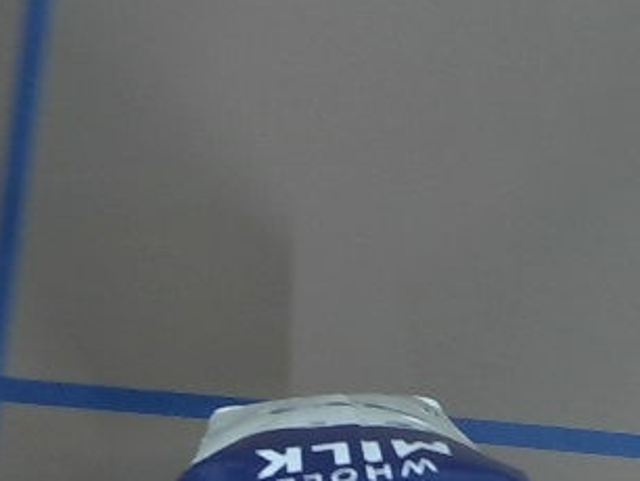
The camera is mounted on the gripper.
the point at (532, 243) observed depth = 40.3cm
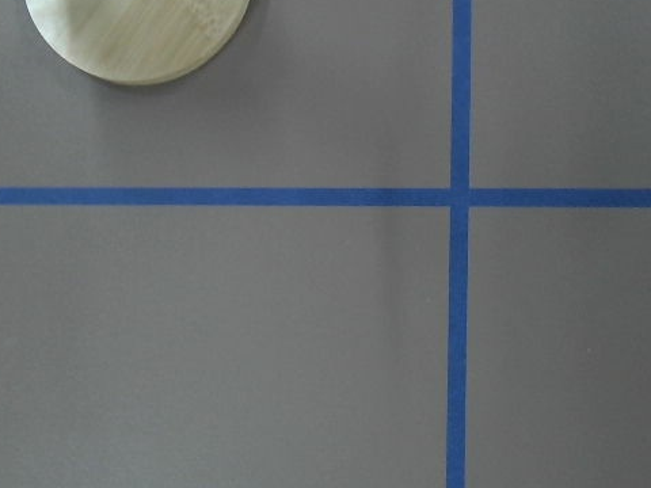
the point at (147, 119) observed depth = 35.6cm
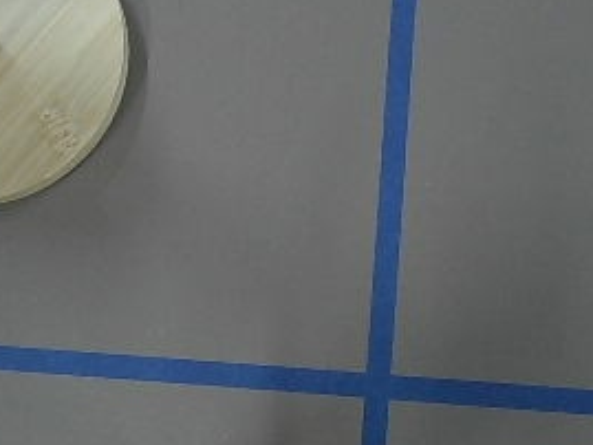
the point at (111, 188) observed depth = 42.7cm
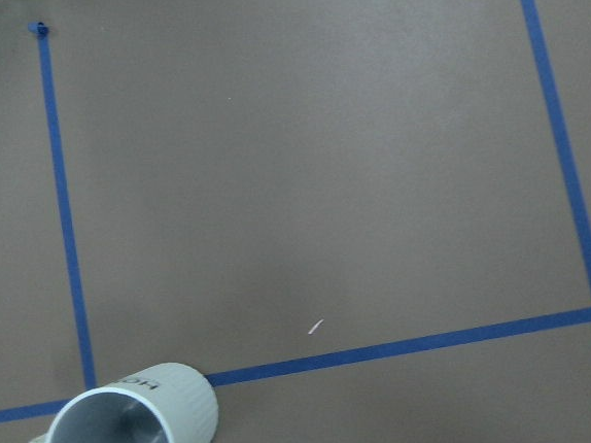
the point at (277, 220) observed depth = 37.4cm
